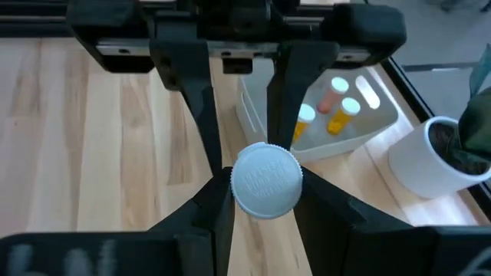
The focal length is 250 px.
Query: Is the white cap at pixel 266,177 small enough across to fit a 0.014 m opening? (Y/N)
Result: N
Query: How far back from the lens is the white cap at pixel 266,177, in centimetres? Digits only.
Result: 8.7
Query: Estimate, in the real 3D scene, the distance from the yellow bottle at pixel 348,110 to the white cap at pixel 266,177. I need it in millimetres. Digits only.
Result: 287
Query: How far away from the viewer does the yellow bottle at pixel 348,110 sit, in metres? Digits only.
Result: 0.337
